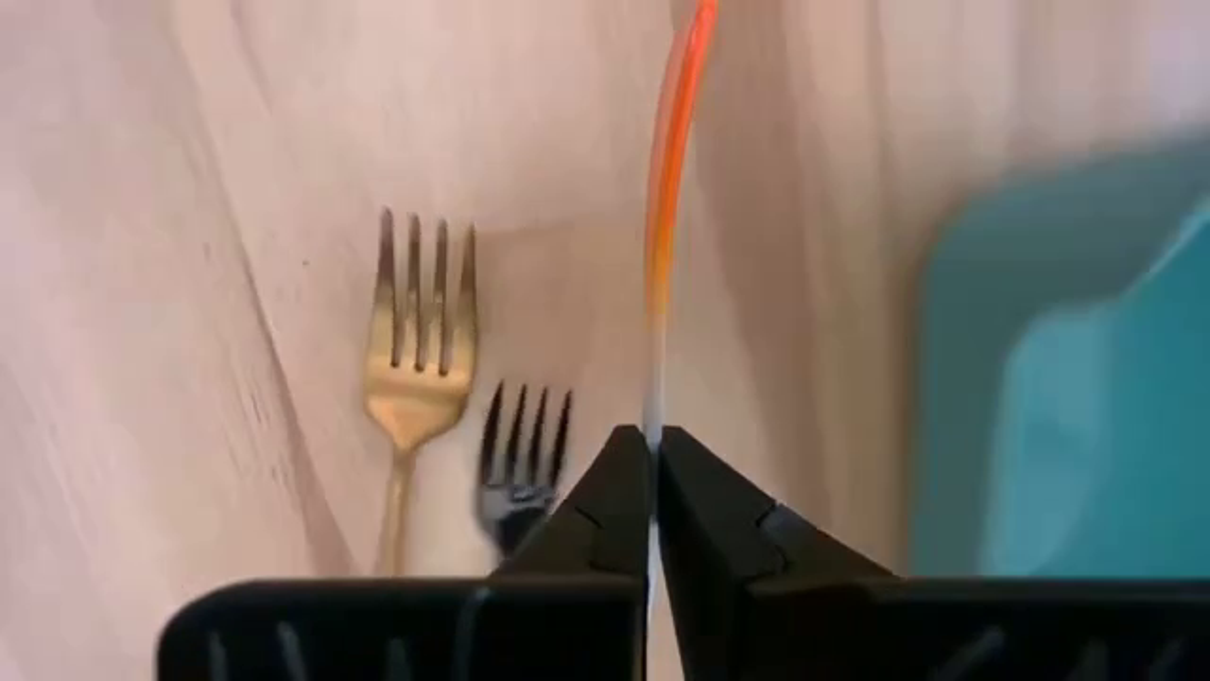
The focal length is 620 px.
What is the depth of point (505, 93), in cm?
14.6
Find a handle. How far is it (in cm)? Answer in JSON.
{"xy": [392, 541], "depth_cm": 16.7}
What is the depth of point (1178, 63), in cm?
16.1
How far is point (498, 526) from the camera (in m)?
0.169
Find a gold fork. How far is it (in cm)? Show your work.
Location: (422, 347)
Edges: (366, 390), (466, 401)
Size in the image = sqrt((466 - 366)^2 + (401 - 390)^2) = 101 px
Actual size ≈ 2.5 cm
Distance = focal length * actual size / size in the image = 620 * 2.5 / 101 = 15.3 cm
